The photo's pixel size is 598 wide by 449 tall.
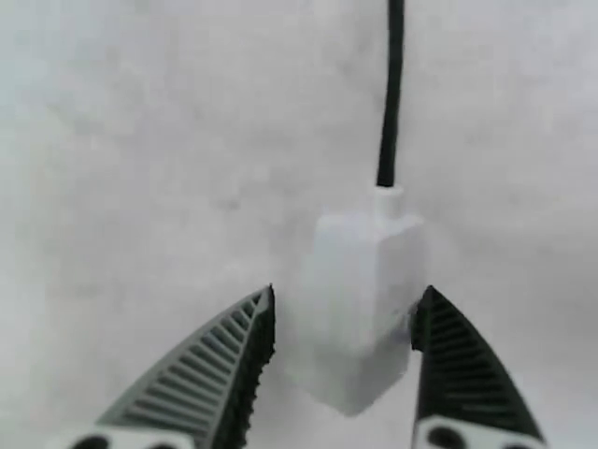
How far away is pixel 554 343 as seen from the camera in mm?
132

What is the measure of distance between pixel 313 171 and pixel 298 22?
1.52 inches

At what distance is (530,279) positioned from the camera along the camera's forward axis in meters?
0.126

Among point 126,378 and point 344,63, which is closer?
point 344,63

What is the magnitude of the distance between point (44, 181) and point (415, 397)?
0.451 ft

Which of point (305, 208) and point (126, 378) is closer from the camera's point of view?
point (305, 208)

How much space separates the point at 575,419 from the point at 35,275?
0.611 feet

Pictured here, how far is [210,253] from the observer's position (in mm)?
132

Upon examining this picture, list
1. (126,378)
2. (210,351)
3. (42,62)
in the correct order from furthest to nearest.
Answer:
(126,378), (42,62), (210,351)

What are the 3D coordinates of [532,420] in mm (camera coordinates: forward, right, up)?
(79, 43, -36)

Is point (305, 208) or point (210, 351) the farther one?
point (305, 208)

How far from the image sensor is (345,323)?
0.374ft

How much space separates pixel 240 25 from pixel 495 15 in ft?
0.210

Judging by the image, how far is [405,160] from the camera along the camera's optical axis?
118mm

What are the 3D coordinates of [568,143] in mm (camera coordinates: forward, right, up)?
(113, 71, 22)

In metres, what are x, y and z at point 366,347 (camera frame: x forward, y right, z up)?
(0.113, 0.018, -0.033)

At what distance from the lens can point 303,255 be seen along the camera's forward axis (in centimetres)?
13.0

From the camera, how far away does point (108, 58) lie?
0.378ft

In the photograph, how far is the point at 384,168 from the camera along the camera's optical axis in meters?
0.119

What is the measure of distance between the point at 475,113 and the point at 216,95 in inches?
2.75

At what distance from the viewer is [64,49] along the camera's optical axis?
115 millimetres

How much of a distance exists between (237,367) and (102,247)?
2.70 inches

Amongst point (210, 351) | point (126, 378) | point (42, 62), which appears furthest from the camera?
point (126, 378)
